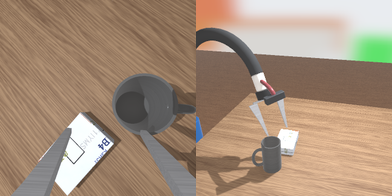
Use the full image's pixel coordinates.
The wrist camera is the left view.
<question>lateral offset of the box from the gripper fingers (cm)? Format: JSON Count right as positive.</question>
<answer>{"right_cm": -3.5}</answer>
<question>how far is the box in front of gripper along the direction its pointing
Answer in cm. Format: JSON</question>
<answer>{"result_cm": 6.9}</answer>
<question>What advance is still needed to bring the fingertips level with the mug (cm)? Format: JSON</question>
<answer>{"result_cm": 11.1}</answer>
<question>The mug: left or right of the hand? Format: JSON</question>
<answer>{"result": "right"}</answer>
<question>Which direction along the image's vertical axis must the gripper shift to point at the box? Format: JSON</question>
<answer>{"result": "down"}</answer>
